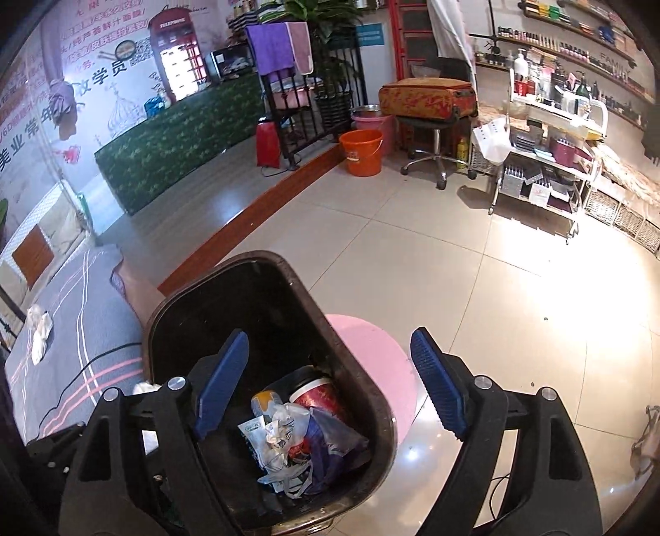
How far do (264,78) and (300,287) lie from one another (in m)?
1.361

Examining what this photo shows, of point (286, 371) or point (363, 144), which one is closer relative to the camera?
point (286, 371)

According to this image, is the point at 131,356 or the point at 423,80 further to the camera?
the point at 423,80

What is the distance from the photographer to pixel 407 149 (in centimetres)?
176.3

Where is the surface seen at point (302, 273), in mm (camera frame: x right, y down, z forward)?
(-127, 25, 1083)

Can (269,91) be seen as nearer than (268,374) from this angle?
No

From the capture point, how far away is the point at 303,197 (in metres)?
1.519

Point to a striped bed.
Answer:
(83, 330)

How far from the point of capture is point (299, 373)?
47.2 cm

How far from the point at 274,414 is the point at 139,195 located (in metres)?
2.350

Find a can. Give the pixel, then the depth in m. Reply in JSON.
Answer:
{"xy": [264, 402], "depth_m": 0.391}

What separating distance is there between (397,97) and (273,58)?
2.366 feet

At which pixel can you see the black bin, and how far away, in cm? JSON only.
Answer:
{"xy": [264, 297], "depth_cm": 33.0}

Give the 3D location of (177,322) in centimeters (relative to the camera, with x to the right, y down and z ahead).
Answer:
(-20.4, 7.3, 28.5)

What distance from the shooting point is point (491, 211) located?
111.5cm

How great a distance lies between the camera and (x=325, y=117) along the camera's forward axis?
170.4 cm

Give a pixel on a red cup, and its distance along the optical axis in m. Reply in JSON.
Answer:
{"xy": [319, 398], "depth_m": 0.355}

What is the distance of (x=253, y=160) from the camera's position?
1.831 metres

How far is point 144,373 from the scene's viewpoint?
0.199 metres

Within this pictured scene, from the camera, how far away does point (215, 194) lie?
5.053 ft

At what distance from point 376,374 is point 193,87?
10.027 feet
